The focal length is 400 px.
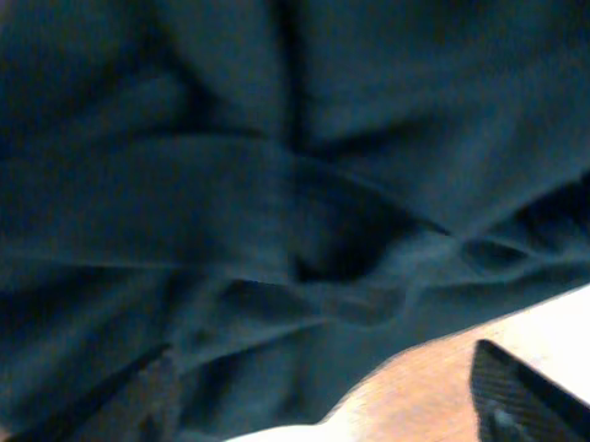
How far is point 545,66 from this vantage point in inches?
3.77

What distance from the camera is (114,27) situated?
0.12 m

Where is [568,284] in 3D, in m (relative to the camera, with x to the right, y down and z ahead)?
(0.111, 0.026, 0.152)

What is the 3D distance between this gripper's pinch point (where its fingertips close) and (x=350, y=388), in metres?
0.08

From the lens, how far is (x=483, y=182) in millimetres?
112

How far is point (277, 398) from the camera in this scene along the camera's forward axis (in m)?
0.17

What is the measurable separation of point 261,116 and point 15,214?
0.08 metres

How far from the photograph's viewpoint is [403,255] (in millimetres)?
109

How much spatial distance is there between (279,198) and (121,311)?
6.7 cm

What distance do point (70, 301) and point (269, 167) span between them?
80mm

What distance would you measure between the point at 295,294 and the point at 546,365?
13.8 cm

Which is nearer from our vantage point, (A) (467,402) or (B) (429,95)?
(B) (429,95)

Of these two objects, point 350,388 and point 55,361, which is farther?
point 350,388

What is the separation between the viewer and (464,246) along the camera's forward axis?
0.438 ft

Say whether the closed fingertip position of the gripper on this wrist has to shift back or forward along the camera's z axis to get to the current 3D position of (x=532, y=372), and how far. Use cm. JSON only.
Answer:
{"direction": "back", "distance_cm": 2.4}

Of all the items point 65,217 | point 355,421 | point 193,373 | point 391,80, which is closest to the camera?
point 391,80

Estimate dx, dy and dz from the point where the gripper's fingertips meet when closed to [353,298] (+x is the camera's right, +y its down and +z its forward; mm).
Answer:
(11, -10, 26)

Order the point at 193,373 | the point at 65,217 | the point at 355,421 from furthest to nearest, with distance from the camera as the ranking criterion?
the point at 355,421, the point at 193,373, the point at 65,217

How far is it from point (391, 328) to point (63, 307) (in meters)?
0.12

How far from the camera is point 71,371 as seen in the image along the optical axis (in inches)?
5.49

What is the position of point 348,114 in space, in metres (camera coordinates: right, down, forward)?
(0.015, -0.029, 0.107)

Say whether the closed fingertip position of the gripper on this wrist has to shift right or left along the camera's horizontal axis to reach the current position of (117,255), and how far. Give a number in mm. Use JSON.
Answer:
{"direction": "left", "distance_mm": 59}

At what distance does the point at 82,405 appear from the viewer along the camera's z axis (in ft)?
0.22

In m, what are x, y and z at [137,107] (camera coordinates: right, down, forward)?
(-0.046, -0.033, 0.120)

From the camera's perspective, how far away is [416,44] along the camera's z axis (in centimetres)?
9.6

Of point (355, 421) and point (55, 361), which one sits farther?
point (355, 421)

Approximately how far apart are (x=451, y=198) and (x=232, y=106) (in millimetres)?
68
